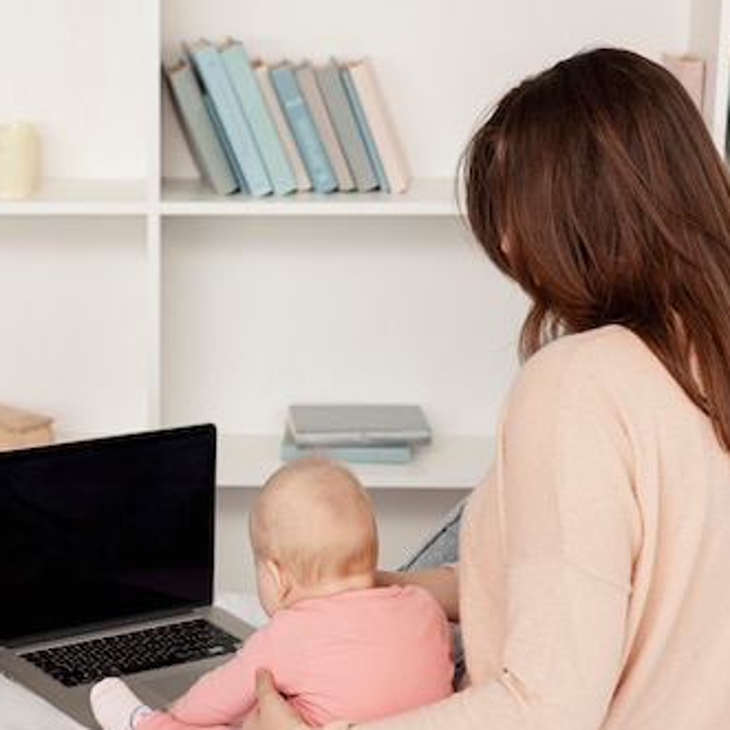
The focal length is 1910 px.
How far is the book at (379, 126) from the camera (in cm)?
299.8
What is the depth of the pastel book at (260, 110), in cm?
296.9
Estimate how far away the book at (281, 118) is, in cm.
298.2
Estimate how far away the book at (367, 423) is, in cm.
314.3
